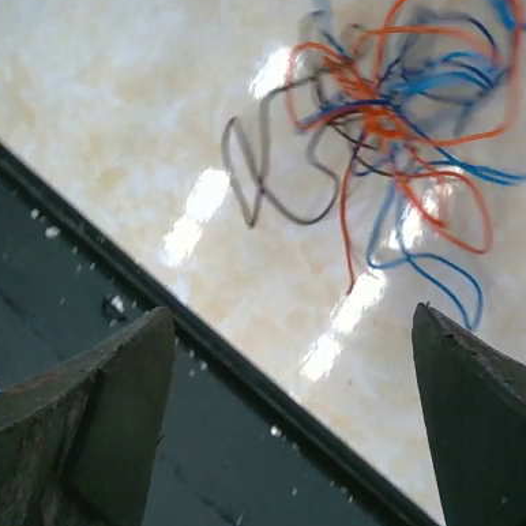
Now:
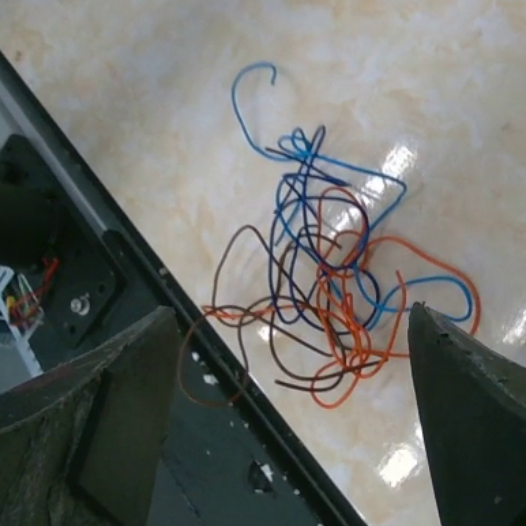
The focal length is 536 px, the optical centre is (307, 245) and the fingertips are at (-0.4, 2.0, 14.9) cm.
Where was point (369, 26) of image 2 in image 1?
out of view
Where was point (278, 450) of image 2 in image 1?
[123, 280]
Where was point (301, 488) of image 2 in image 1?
[150, 308]
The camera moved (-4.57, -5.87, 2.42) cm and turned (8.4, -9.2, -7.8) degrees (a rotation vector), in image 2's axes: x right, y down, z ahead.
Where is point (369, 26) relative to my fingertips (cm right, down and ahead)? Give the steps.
Match in image 1: out of view, so can't triangulate
Estimated depth ≈ 30.9 cm
Right of the camera = (x - centre x) × depth / focal length = (369 - 307) × 30.9 / 536 = 3.6 cm
Down from the camera = (y - centre y) × depth / focal length = (26 - 245) × 30.9 / 536 = -12.6 cm
Offset = (right, down, depth) - fingertips = (3.6, -12.6, 30.9) - (-0.4, 2.0, 14.9) = (4.0, -14.6, 16.0) cm
Would the fingertips close on that exact spot? no
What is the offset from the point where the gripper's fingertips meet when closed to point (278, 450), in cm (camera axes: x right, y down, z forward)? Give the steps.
Match in image 1: (123, 280)
Lens distortion: small
Without the rotation = (123, 280) rotated by (-8.4, 9.2, 7.8) degrees = (204, 338)
Disparity in y = 338 - 450 = -112 px
Pixels from centre = 338 - 245 = 93 px
Depth = (focal length × move down - pixels from centre × move ahead) / disparity = (536 × (-5.87) - 93 × 2.42) / (-112) = (-3146.32 - 225.06) / (-112) = -3371.38 / (-112) = 30.1 cm
Right of the camera = (x - centre x) × depth / focal length = (278 - 307) × 30.1 / 536 = -1.6 cm
Down from the camera = (y - centre y) × depth / focal length = (450 - 245) × 30.1 / 536 = 11.5 cm
Offset = (right, down, depth) - fingertips = (-1.6, 11.5, 30.1) - (-0.4, 2.0, 14.9) = (-1.2, 9.5, 15.2) cm
Would the fingertips close on that exact spot? no
